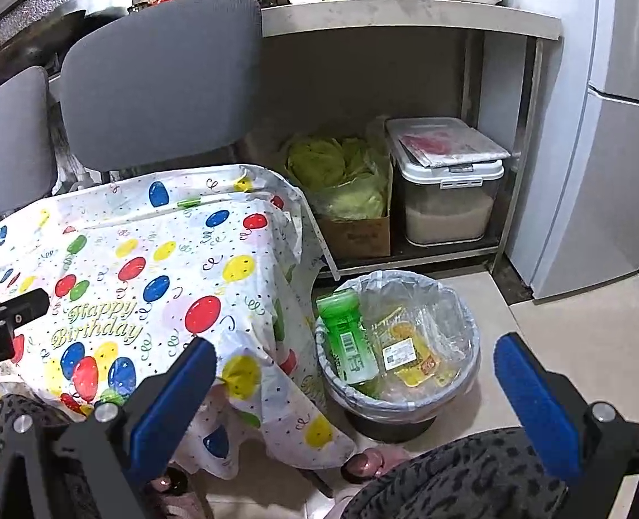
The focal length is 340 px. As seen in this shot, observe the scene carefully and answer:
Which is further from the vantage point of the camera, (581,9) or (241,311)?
(581,9)

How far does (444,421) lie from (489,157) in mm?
612

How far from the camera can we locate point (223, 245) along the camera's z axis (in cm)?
42.6

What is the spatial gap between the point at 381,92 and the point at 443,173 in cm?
39.0

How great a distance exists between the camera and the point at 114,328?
0.341 meters

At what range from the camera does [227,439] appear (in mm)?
350

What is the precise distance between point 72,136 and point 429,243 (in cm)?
86.5

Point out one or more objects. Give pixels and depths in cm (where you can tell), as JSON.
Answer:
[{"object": "green bottle", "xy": [348, 338], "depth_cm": 52.0}, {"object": "counter", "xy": [410, 18], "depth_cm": 47.1}, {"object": "round trash bin", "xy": [458, 316], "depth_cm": 54.4}, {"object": "lidded rice container", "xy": [447, 181], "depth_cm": 72.3}, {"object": "fridge", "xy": [634, 92]}]

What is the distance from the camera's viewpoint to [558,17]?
1.474ft

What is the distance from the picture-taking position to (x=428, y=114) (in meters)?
0.990

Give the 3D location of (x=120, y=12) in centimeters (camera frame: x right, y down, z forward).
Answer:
(-62.8, -72.5, 70.7)

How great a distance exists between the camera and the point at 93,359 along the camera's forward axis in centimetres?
31.0

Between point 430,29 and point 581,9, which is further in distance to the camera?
point 430,29

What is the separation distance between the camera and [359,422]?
60.0 cm

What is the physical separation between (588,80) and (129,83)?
834 millimetres

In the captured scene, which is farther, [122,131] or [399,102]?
[399,102]

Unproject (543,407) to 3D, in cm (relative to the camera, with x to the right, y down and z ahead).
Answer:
(6.0, 4.2, 7.3)

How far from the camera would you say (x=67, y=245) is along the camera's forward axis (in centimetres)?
47.9
